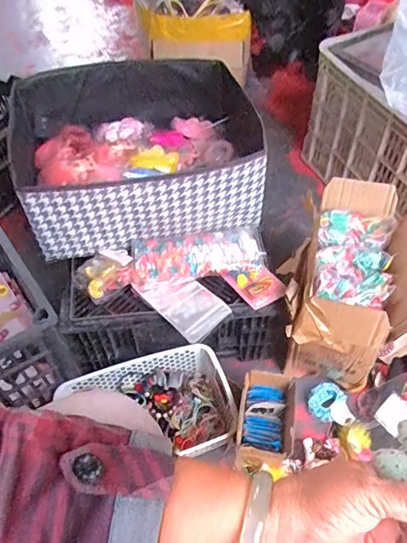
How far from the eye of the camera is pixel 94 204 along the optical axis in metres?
0.735

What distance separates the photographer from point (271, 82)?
1.579 meters

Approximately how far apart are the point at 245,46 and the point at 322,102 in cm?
33.2

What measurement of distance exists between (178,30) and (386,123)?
630 millimetres

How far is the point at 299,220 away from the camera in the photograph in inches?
47.59

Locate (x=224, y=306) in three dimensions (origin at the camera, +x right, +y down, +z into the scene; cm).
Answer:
(3.8, 6.4, 77.0)

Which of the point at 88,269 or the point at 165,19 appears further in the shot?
the point at 165,19

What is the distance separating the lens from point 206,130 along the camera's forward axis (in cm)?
97.0

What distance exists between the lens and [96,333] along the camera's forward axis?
78.9cm

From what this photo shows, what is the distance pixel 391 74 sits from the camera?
90.0 centimetres

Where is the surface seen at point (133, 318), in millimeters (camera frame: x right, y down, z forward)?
(-122, 85, 780)

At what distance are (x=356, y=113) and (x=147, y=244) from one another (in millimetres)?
596

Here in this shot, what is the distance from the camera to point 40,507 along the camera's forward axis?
262 millimetres

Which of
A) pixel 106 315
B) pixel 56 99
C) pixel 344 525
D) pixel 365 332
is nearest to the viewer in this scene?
pixel 344 525

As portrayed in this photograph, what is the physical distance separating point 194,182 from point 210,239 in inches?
4.89

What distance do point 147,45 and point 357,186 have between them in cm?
75.0

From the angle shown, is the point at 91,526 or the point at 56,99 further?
the point at 56,99

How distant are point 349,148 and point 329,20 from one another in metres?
0.500

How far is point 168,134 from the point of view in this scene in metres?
0.956

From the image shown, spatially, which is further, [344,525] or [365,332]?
[365,332]

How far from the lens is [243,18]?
1.304 meters

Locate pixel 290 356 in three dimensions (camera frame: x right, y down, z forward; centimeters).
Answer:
(16.8, 16.6, 83.4)

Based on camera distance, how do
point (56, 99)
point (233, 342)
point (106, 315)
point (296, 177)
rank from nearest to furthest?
point (106, 315)
point (233, 342)
point (56, 99)
point (296, 177)
